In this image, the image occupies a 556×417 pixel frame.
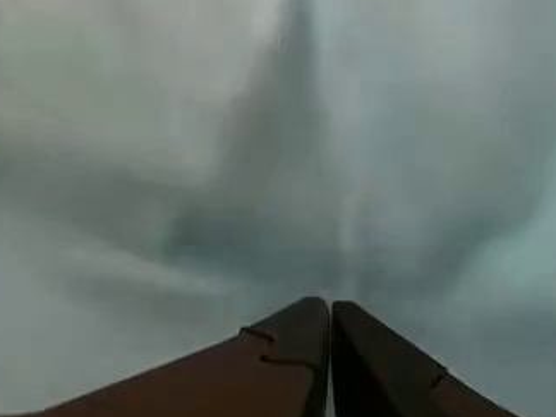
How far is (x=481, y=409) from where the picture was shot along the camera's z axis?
0.063 m

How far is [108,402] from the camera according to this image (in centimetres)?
5.6

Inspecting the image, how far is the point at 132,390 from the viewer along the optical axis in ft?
0.199

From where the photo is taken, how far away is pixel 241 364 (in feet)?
0.240

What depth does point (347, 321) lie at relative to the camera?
0.091 metres

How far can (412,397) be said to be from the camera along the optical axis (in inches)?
2.61

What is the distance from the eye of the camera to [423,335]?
5.85 inches

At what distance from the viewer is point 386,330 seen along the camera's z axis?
0.088 meters

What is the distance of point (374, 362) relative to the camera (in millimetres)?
77

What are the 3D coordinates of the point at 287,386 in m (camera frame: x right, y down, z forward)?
(0.001, 0.022, 0.067)
